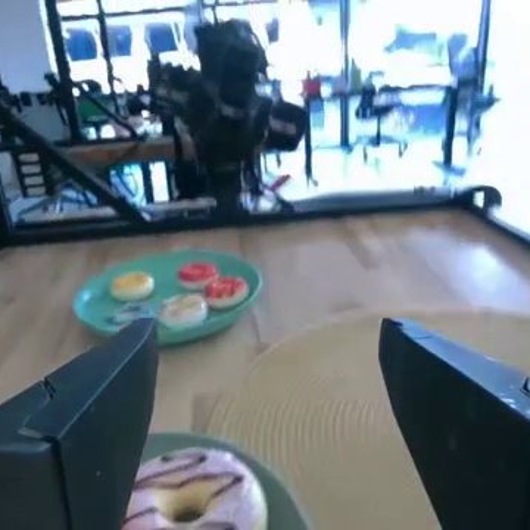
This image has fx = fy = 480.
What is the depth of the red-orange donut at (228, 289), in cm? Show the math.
Physical size ≈ 4.4 cm
Edge pixels: (205, 292), (248, 292)
Size in pixels = 248 - 205 = 43 px
Depth = focal length · physical size / size in pixels = 480 · 4.4 / 43 = 49.1 cm
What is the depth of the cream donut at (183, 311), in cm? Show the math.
Physical size ≈ 4.5 cm
Edge pixels: (159, 311), (206, 311)
Size in pixels = 206 - 159 = 47 px
Depth = focal length · physical size / size in pixels = 480 · 4.5 / 47 = 46.0 cm
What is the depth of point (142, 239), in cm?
73.2
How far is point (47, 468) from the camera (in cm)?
5.5
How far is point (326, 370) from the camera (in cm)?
38.6
